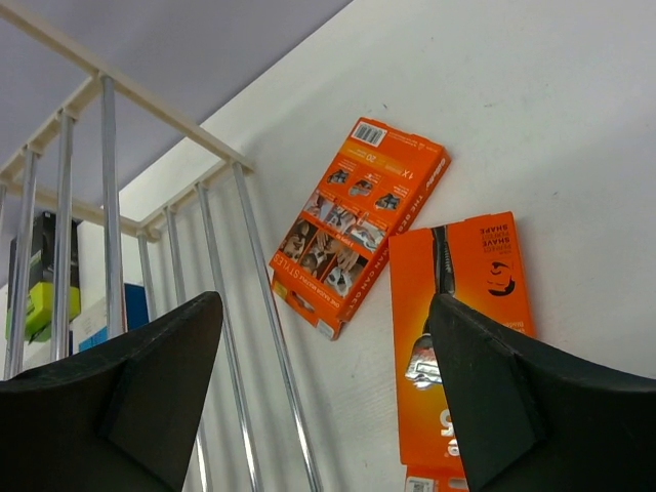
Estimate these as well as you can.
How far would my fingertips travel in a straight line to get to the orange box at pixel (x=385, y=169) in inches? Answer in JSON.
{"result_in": 9.3}
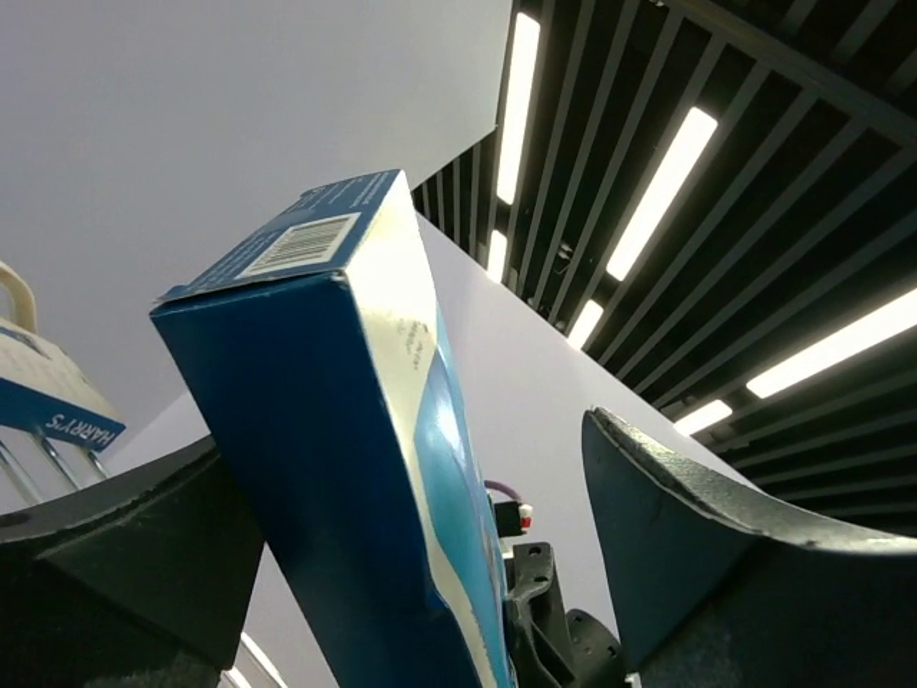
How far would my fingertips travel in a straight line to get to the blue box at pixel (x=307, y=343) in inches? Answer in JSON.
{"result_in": 2.7}
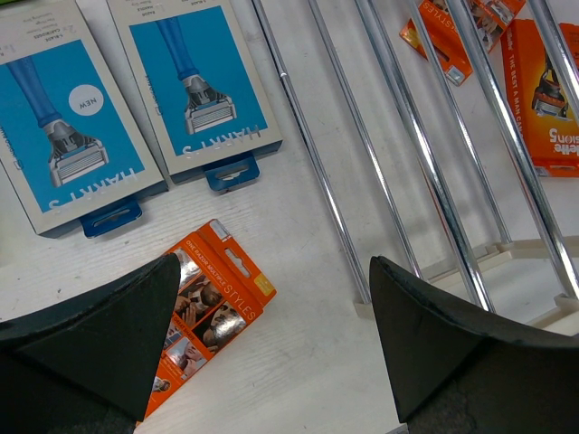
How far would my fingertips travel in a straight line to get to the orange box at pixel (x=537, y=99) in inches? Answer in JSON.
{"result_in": 17.0}
